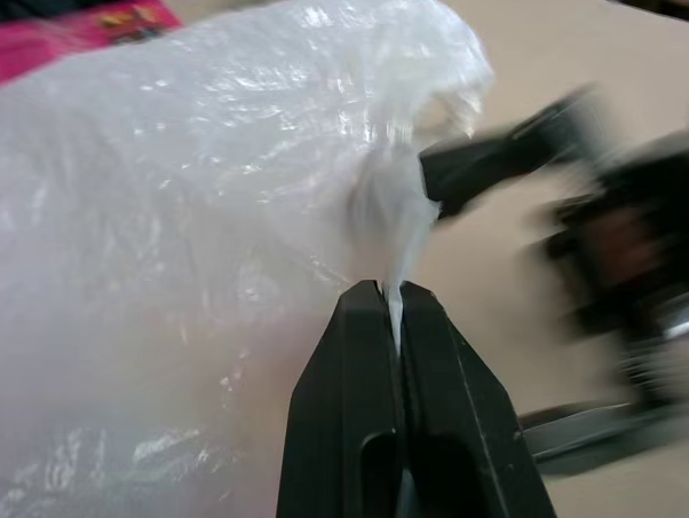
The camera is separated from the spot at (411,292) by 80 millimetres.
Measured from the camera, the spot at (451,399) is 61 millimetres away.
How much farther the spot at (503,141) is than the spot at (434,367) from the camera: 70 millimetres.
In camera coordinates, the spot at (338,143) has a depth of 135 millimetres.
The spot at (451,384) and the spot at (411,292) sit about 21 millimetres from each other.
